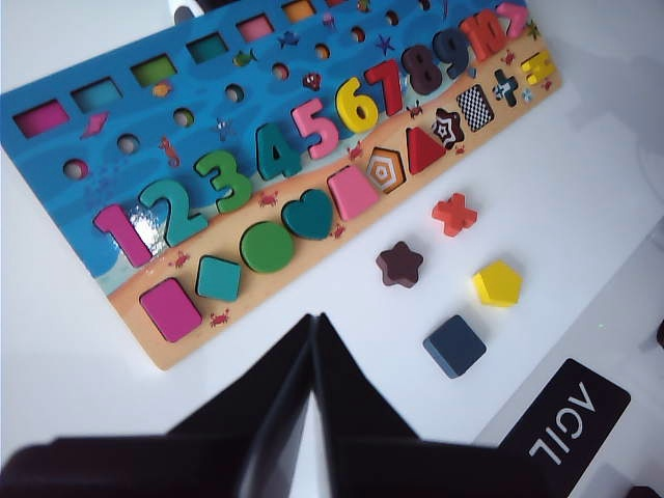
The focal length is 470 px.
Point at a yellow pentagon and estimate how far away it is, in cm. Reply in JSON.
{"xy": [498, 283], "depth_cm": 36.3}
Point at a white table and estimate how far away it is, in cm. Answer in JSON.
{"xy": [581, 187], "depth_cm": 42.2}
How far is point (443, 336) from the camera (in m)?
0.337
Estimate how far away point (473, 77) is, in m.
0.406
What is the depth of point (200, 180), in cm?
30.2
